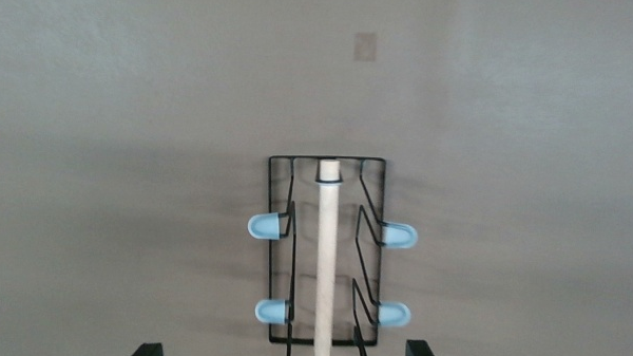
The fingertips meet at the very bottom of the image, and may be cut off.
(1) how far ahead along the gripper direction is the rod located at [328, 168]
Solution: 0.130 m.
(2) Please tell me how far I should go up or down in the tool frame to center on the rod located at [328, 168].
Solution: Up: 0.070 m.
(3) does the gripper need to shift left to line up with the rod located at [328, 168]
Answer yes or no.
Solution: No.
